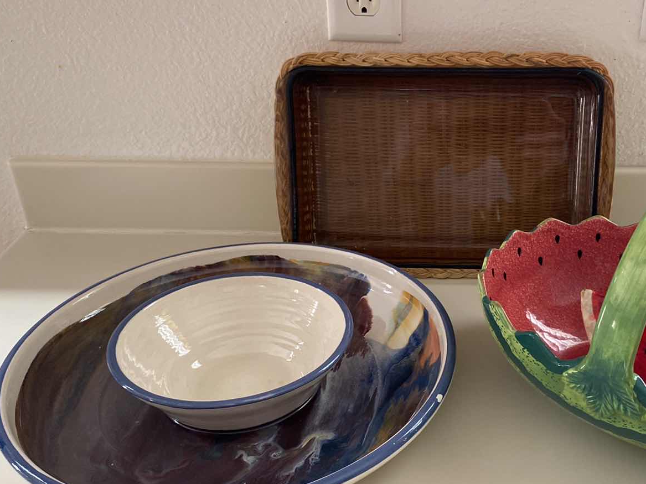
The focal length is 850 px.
**How do the large oval ceramic platter and the small white ceramic bowl seen at (230, 350) compare, which is closer to the camera?**
large oval ceramic platter

**So how long's the wicker-framed tray seen at (440, 151), in centimetres? Digits only.**
30.5

**Length of the small white ceramic bowl seen at (230, 350), in centimetres? Digits only.**
19.1

